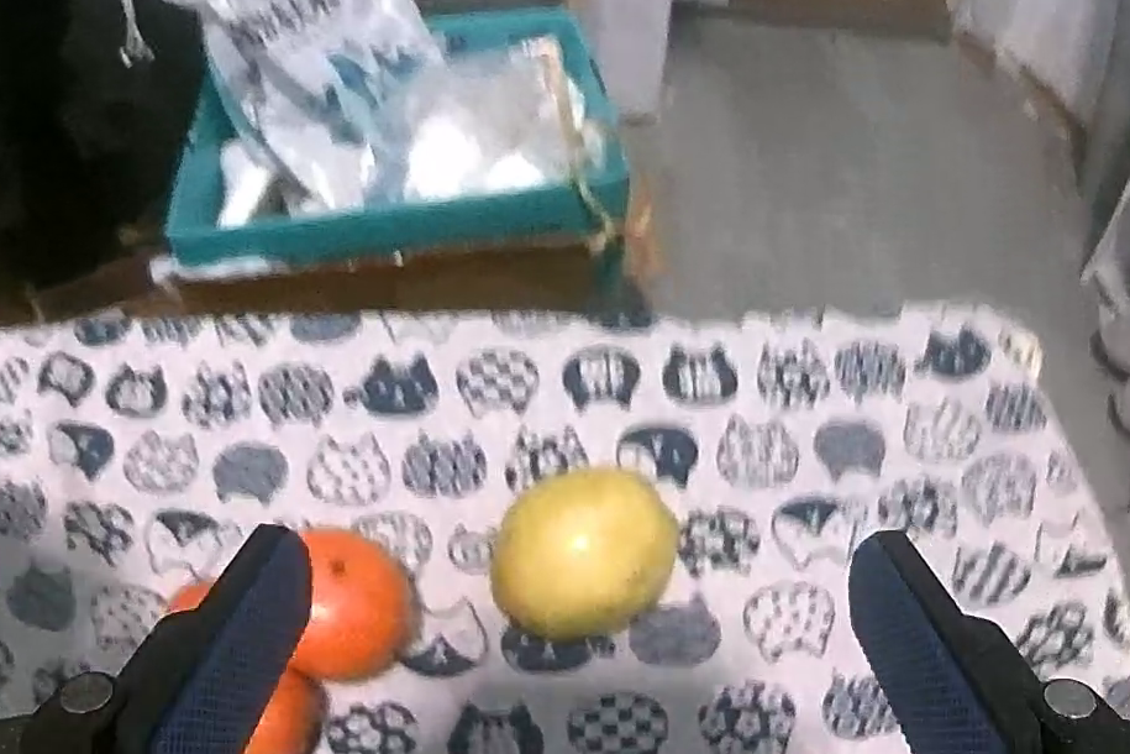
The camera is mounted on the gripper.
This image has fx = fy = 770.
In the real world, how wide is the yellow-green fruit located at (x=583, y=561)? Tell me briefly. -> 0.073 metres
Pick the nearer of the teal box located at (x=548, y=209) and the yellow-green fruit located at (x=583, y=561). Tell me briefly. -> The closer one is the yellow-green fruit.
